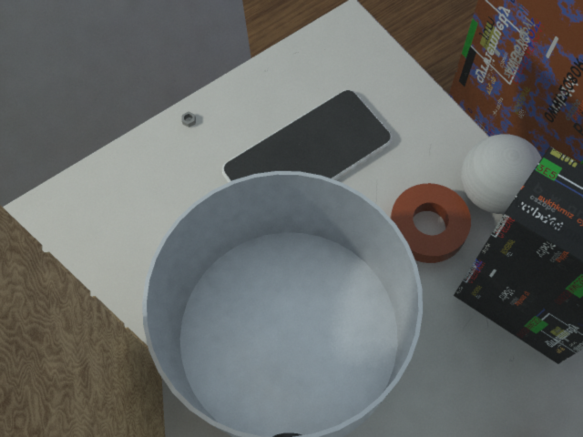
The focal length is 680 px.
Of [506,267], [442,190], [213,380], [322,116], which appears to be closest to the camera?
[506,267]

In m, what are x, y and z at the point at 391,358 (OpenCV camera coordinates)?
(0.084, 0.118, 0.572)

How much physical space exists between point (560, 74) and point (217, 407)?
0.631 meters

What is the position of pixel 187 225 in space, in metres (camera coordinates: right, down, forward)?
(-0.081, 0.005, 0.522)

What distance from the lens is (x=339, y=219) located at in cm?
56.9

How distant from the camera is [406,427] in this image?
1.815 feet

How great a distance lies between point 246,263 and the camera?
24.06 inches

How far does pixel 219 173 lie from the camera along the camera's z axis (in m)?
0.653

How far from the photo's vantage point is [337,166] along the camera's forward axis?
2.106 ft

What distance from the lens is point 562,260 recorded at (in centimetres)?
43.1

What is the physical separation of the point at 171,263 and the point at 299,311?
126 mm

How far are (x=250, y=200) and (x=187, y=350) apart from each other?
143mm

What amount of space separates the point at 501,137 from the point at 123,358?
36.2 centimetres

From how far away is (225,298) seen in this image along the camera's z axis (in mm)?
599

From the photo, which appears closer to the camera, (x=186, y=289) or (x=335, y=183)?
(x=335, y=183)

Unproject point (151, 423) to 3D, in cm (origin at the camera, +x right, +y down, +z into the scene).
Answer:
(-10.7, 15.7, 51.6)

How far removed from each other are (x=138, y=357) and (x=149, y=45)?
2.160 ft

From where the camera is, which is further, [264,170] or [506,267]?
[264,170]

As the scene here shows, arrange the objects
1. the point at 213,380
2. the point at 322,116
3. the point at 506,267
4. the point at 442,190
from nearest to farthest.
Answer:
the point at 506,267, the point at 213,380, the point at 442,190, the point at 322,116

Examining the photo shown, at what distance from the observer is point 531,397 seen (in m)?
0.559

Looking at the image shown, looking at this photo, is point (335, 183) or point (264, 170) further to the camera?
point (264, 170)

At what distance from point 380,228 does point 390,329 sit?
0.107 m

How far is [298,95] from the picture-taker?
0.685 m
